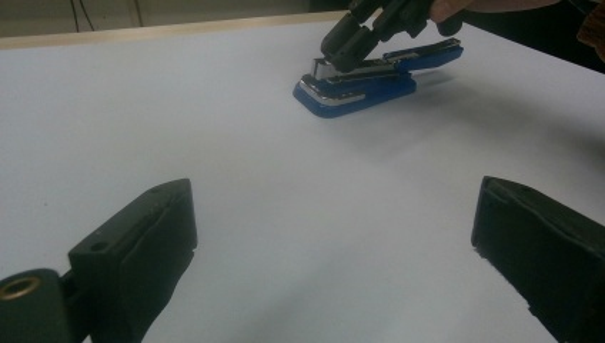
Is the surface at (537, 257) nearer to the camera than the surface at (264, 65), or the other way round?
The surface at (537, 257)

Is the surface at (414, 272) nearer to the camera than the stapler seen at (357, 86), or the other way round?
The surface at (414, 272)

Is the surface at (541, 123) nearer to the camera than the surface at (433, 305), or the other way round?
The surface at (433, 305)

